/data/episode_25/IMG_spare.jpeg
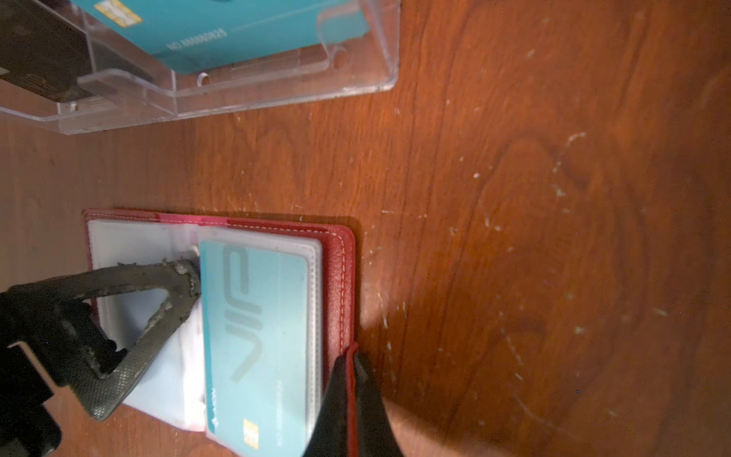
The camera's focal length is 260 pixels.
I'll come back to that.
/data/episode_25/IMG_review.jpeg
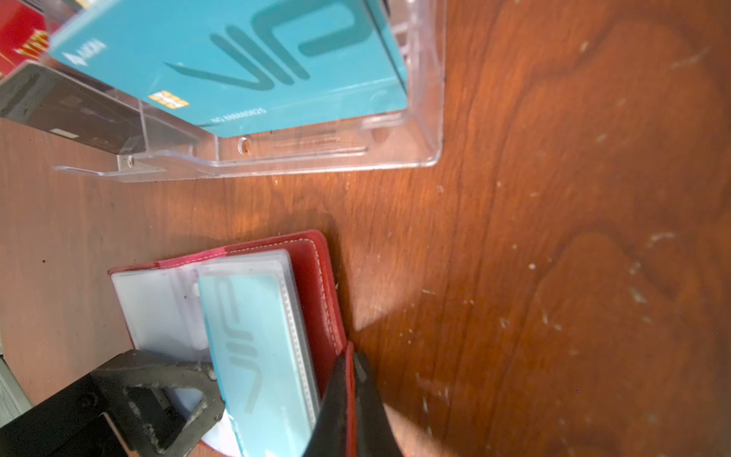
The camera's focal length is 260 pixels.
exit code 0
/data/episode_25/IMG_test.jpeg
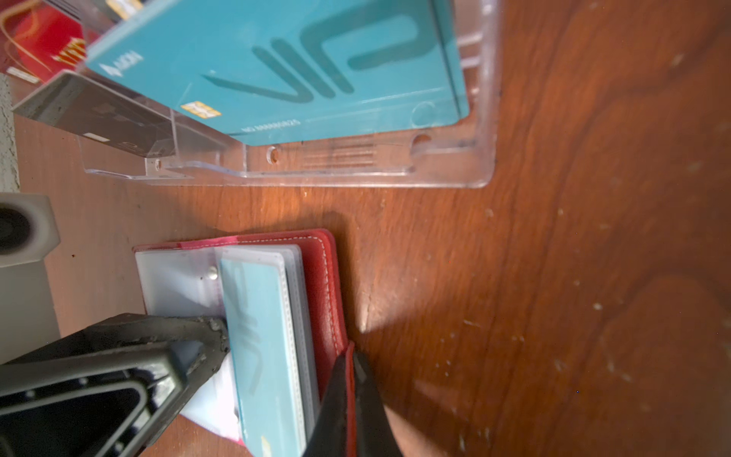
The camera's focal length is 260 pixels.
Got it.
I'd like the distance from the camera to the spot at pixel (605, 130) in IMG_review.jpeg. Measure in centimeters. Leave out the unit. 6.0
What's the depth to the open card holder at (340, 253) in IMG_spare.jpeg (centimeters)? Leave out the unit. 9.4
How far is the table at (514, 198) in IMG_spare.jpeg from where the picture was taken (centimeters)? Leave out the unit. 7.4
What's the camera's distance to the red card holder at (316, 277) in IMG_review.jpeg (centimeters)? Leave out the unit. 9.1
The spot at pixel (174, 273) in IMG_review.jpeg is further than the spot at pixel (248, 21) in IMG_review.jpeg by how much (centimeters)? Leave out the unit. 6.5
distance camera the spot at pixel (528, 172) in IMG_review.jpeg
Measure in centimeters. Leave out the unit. 6.8
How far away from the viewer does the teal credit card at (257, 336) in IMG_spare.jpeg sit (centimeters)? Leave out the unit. 10.1
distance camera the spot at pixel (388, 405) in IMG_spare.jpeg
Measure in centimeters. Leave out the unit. 9.5
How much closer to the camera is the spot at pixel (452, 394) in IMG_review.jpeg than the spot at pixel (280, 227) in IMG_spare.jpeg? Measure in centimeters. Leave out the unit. 2.3
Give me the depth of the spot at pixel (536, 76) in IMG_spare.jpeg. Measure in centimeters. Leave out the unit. 7.0
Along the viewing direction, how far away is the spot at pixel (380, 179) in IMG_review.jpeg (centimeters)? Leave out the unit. 8.7
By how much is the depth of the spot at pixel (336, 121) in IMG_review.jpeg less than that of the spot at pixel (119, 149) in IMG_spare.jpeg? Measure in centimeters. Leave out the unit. 4.6
